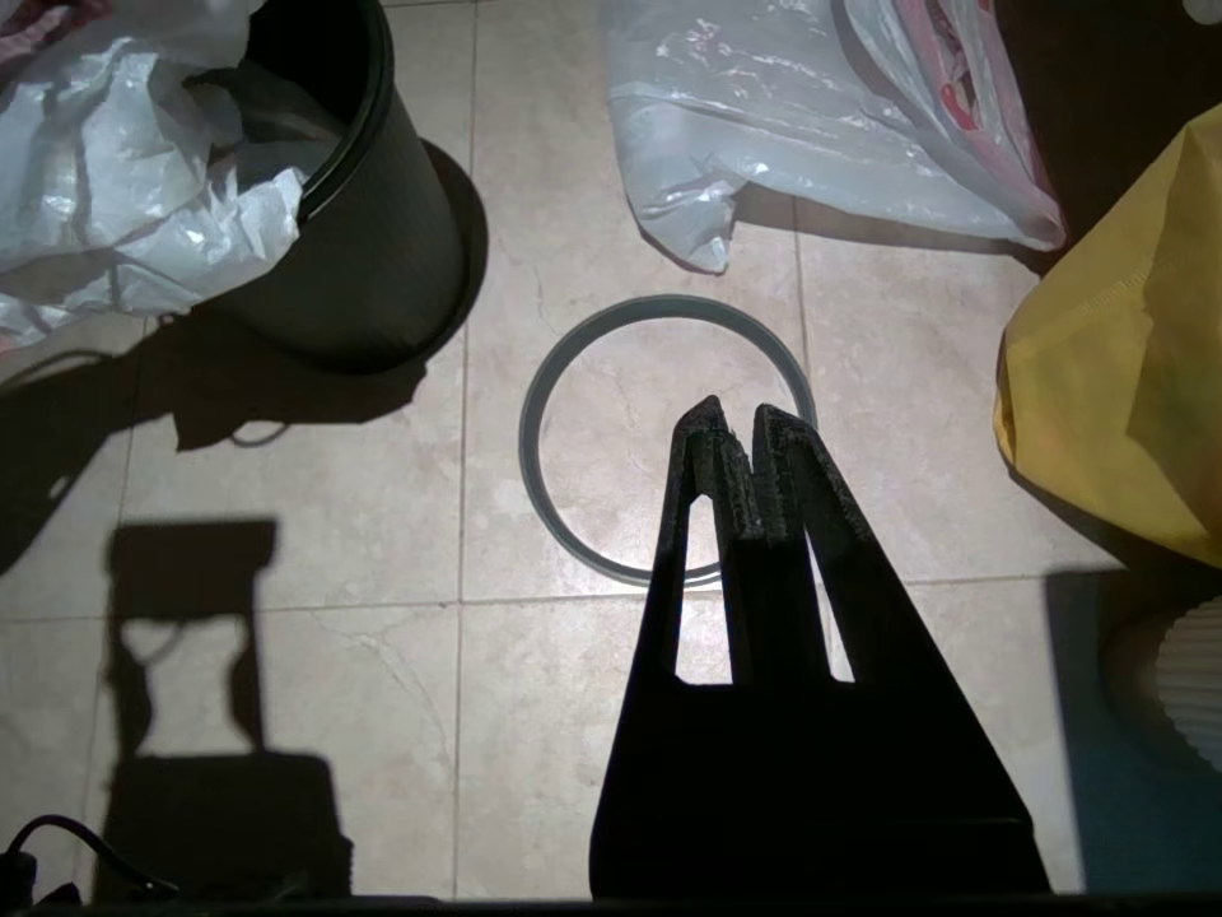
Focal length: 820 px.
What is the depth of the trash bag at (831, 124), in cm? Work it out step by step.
Real size ≈ 33.9 cm
Opposite edges: (616, 139), (1022, 111)
Size in pixels = sqrt((1022 - 616)^2 + (139 - 111)^2) = 407 px
Distance = focal length * real size / size in pixels = 820 * 33.9 / 407 = 68.3 cm
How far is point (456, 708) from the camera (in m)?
0.65
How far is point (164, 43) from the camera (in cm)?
42.1
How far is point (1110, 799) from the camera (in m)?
0.61
